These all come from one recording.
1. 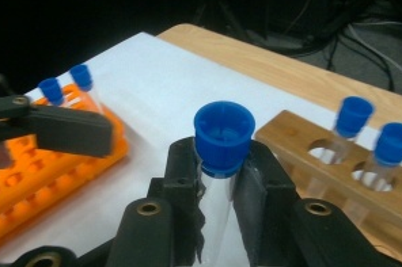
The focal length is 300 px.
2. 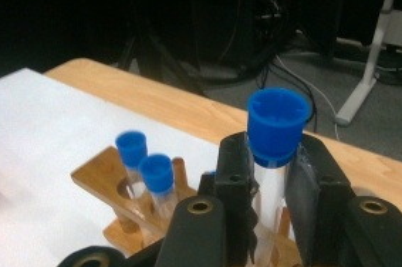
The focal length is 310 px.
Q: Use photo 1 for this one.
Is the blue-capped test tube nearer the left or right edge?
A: right
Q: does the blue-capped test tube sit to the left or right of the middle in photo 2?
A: left
